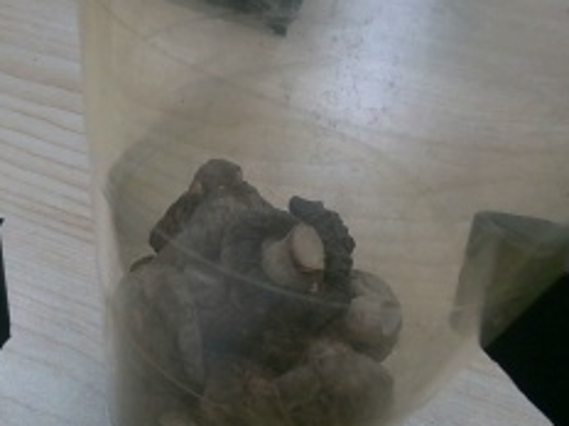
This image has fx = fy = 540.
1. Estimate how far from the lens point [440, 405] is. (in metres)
0.146
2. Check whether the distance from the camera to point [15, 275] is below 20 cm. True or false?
True
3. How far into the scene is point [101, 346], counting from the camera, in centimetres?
13.4
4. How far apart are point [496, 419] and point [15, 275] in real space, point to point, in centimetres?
13.3
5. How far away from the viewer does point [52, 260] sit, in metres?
0.147
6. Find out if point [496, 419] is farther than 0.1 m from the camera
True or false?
True
